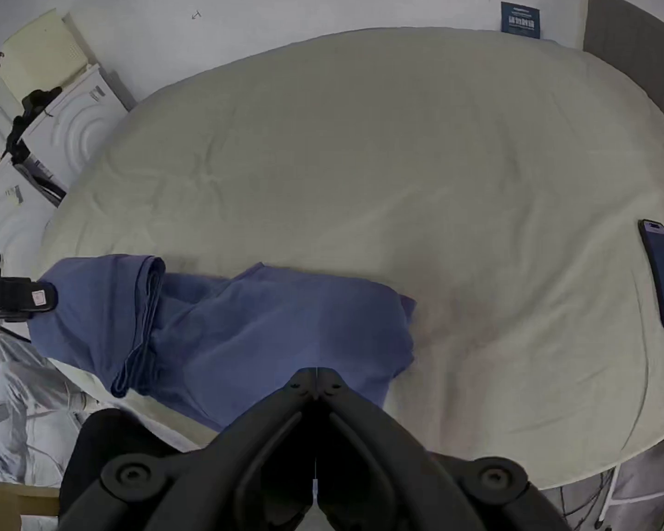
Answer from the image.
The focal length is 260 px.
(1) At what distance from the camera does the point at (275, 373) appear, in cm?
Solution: 19.0 cm
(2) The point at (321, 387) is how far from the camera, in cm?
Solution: 8.6 cm
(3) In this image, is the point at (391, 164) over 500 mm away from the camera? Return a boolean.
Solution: false
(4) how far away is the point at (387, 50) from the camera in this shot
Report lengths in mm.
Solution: 505 mm
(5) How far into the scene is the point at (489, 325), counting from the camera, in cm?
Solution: 20.0 cm
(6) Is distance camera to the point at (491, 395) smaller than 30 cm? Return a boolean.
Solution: true
